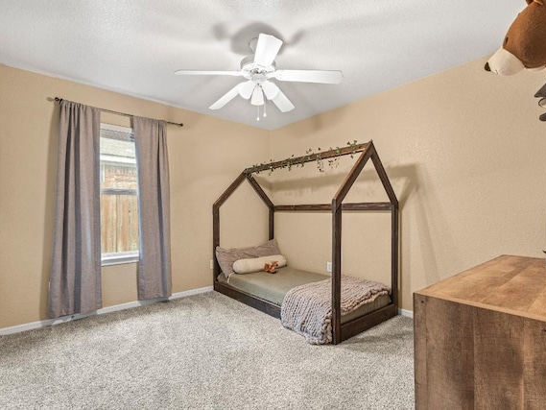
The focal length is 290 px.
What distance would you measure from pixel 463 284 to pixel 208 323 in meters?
2.32

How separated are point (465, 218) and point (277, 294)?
1.96 m

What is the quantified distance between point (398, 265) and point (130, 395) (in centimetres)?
275

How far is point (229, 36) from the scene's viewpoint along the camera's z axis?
223 centimetres

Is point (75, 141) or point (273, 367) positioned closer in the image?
point (273, 367)

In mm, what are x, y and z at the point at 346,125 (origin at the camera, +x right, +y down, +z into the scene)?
(939, -1020, 3714)

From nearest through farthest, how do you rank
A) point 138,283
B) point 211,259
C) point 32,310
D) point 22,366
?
point 22,366
point 32,310
point 138,283
point 211,259

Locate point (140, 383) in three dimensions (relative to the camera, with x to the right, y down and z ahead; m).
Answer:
(-0.89, 1.20, 1.88)

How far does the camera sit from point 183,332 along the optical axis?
2.65m

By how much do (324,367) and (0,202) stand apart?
3.16 m

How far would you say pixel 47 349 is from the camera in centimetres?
229

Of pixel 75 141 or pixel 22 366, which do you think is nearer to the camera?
pixel 22 366

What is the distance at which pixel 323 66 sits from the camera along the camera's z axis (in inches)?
108

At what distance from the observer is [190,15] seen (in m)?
1.99

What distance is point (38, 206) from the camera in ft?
8.91

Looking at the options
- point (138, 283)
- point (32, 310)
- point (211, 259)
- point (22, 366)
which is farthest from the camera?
point (211, 259)

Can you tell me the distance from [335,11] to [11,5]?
2.20m

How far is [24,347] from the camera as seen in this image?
2309mm

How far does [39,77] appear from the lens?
2.73 m

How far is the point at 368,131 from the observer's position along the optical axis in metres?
3.49

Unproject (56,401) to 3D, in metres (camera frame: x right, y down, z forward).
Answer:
(-1.33, 1.20, 1.68)

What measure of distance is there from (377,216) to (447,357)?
2390mm

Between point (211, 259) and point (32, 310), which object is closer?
point (32, 310)
